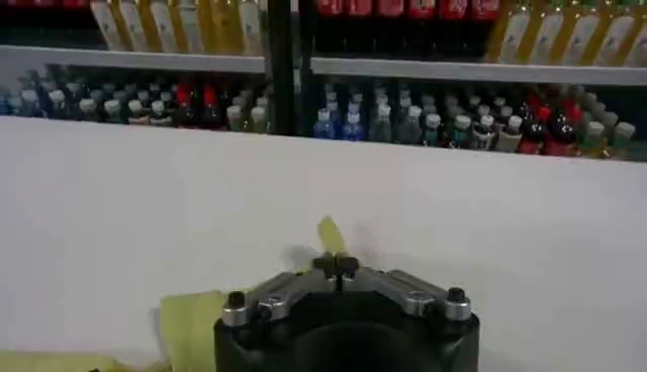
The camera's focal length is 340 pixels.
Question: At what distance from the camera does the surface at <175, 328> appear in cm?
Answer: Roughly 19.8 centimeters.

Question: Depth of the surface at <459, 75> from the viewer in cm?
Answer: Somewhere near 79.9 centimeters.

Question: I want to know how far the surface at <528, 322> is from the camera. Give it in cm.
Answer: Approximately 20.6 centimeters.

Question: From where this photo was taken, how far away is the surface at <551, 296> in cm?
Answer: Around 22.2 centimeters.

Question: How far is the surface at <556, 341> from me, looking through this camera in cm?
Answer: It's about 19.7 centimeters away.

